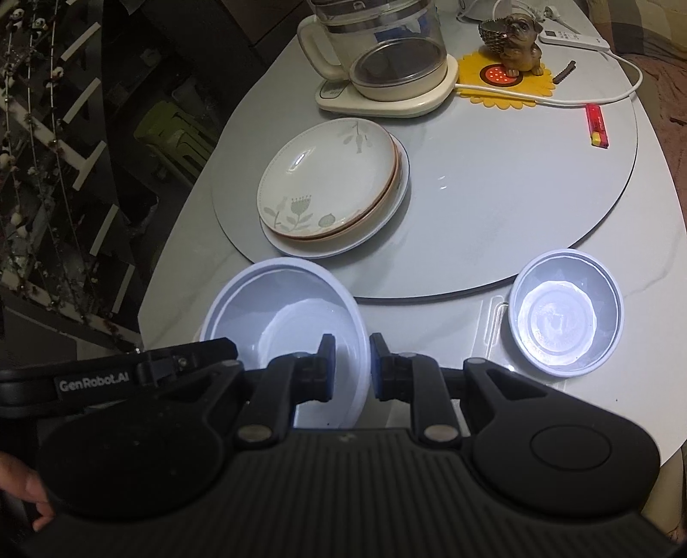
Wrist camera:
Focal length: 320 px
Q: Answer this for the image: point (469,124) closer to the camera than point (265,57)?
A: Yep
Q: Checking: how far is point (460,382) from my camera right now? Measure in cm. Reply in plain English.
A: I'd estimate 9.1 cm.
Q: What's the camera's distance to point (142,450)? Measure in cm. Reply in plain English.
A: 4.3 cm from the camera.
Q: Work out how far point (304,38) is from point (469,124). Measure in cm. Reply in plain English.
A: Just about 27.4 cm.
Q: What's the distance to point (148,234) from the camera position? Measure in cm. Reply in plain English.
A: Depth: 191.7 cm.
